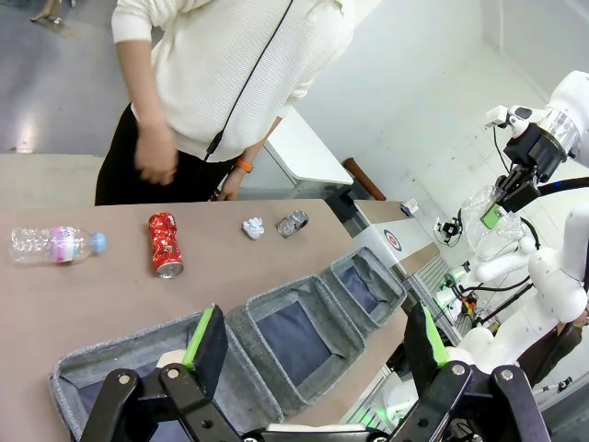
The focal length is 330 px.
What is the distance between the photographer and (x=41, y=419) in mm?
279

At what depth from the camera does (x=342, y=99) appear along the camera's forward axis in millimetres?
2554

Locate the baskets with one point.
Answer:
(277, 298)

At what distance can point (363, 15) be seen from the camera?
5.882ft

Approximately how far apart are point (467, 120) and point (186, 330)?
3456 mm

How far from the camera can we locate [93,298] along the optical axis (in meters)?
0.452

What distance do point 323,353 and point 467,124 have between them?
3190 millimetres

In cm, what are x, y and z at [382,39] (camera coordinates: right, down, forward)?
(61.1, -133.6, 207.5)

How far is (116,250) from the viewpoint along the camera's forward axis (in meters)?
0.539

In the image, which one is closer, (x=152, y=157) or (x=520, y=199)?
(x=520, y=199)

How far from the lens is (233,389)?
499 millimetres

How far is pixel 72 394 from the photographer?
1.068 feet

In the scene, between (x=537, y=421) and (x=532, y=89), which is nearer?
(x=537, y=421)

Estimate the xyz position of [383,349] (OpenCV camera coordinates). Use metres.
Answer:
(0.255, 0.363, 0.917)

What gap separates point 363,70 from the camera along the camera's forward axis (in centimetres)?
231.4

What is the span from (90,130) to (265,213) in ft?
5.288

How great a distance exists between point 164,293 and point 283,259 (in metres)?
0.376

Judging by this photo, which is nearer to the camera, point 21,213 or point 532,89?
point 21,213
